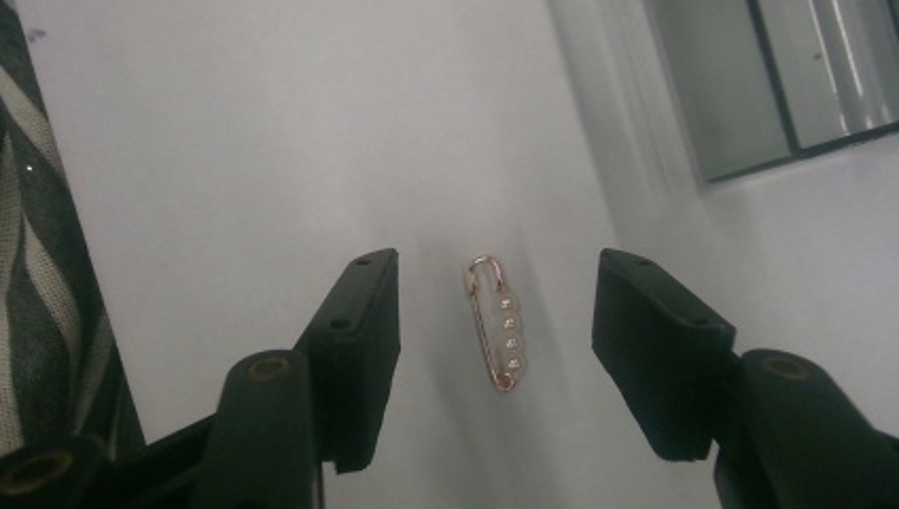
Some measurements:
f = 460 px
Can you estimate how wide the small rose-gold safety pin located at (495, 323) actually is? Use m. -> I'd put it at 0.013 m.
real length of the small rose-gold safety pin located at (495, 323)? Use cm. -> I'd put the small rose-gold safety pin located at (495, 323) at 3.8 cm.
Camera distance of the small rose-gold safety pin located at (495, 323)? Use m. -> Looks like 0.130 m.
